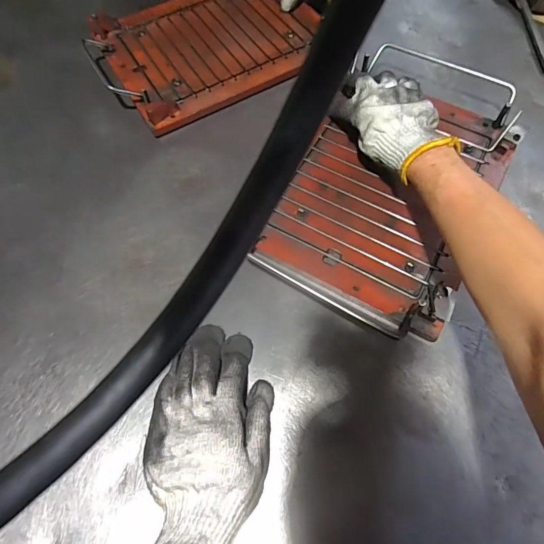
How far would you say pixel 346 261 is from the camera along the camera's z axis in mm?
421

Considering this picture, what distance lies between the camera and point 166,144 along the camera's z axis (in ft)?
1.677

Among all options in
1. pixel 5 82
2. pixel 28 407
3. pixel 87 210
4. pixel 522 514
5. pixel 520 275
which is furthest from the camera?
pixel 5 82

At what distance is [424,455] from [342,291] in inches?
6.52

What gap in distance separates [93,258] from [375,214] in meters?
0.318

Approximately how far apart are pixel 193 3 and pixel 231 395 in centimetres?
59.5

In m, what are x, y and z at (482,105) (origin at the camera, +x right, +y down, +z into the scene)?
(0.278, -0.220, 0.514)

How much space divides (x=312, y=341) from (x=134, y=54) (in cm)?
47.3

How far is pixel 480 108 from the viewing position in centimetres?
51.3

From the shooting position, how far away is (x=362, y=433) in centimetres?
36.4

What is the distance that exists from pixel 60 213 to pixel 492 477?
518 mm

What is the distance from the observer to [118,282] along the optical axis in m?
0.427

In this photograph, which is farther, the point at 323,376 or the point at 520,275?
the point at 323,376

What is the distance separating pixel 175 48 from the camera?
22.14 inches

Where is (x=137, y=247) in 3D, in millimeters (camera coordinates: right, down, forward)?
(-150, -28, 445)

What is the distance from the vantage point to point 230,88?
0.529 meters

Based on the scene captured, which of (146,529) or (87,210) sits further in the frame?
(87,210)

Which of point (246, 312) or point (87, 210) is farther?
point (87, 210)

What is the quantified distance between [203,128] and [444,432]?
0.442 meters

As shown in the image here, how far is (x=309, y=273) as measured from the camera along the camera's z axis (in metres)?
0.419

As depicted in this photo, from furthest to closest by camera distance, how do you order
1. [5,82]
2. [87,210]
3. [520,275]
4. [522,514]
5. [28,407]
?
[5,82] > [87,210] > [28,407] > [522,514] > [520,275]

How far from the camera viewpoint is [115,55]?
561 millimetres

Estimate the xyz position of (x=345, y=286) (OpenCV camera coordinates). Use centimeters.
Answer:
(7.6, 1.5, 41.1)
